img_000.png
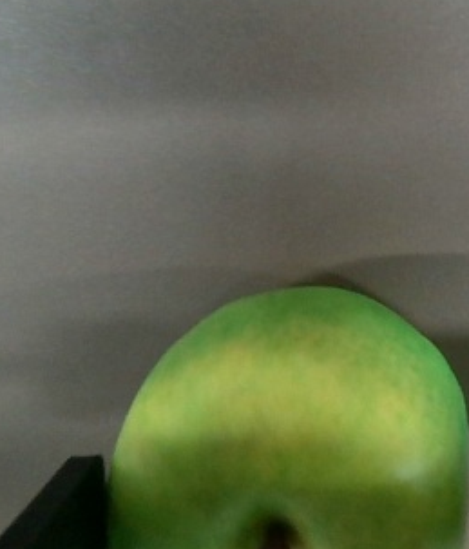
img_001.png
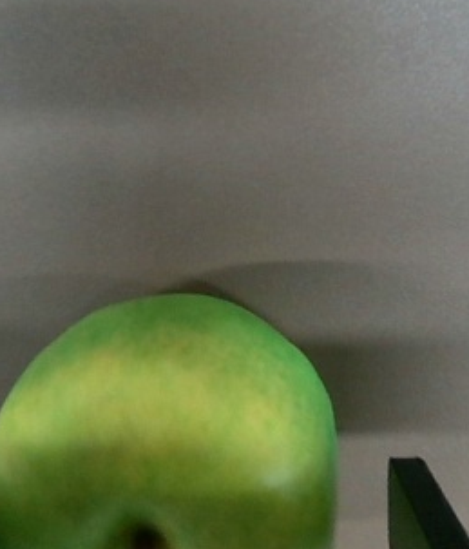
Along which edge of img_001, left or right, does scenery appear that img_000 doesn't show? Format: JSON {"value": "right"}
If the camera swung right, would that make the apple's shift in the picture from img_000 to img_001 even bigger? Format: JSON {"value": "yes"}
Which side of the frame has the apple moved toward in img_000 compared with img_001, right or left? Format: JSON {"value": "right"}
